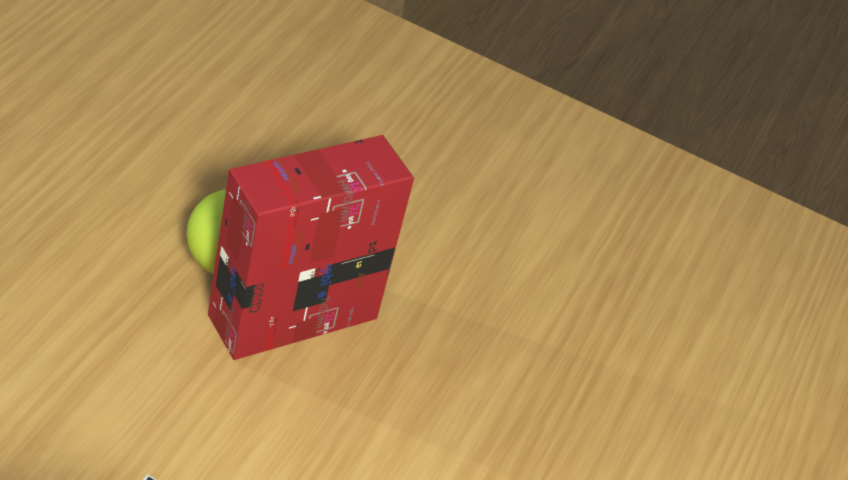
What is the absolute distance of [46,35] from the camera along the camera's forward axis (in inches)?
30.71

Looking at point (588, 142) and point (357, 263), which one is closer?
point (357, 263)

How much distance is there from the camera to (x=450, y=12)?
193.7 cm

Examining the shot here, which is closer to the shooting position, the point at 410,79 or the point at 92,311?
the point at 92,311

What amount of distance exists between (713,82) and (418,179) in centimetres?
174.8

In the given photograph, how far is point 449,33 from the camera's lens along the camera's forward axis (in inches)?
78.05

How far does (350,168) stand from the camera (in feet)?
2.04

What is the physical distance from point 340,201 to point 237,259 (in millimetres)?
50

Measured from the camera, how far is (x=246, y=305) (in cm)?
63.0

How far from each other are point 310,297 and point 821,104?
1940 mm

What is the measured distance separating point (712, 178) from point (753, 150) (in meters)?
1.56

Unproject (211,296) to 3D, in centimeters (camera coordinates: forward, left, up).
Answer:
(65.9, 9.2, -2.5)

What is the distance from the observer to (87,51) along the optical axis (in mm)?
778

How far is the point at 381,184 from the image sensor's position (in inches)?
24.33

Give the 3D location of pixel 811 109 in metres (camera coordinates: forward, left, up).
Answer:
(2.430, -0.621, 0.209)

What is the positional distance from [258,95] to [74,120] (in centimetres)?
9.6

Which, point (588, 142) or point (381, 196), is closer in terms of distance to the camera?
point (381, 196)

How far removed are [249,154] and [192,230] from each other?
0.09 metres

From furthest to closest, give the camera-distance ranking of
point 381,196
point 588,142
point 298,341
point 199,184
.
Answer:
point 588,142 > point 199,184 > point 298,341 > point 381,196

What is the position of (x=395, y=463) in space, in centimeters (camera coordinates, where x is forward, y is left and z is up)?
(63.3, 1.2, -9.3)

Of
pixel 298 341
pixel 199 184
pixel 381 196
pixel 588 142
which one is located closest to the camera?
pixel 381 196

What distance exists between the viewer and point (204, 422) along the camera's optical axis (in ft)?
2.06

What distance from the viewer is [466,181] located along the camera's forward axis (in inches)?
30.12
